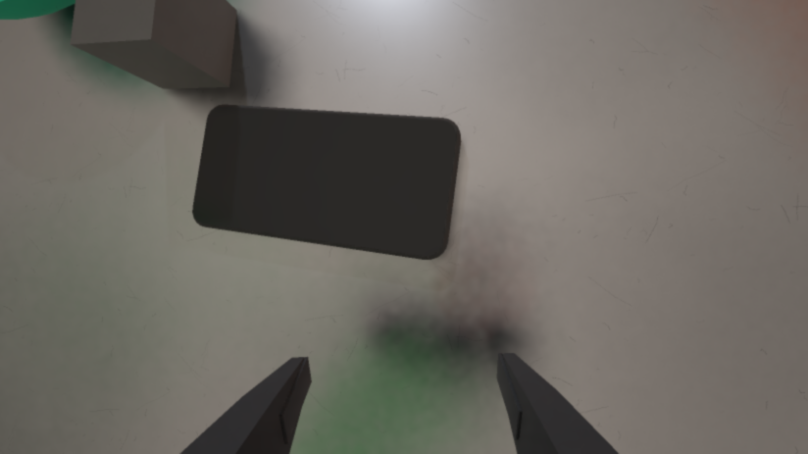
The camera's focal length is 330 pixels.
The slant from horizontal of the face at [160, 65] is 90°.
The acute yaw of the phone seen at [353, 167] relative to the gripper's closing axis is 9°.
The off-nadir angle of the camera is 13°.
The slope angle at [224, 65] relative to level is 90°.
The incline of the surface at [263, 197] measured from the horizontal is 0°.
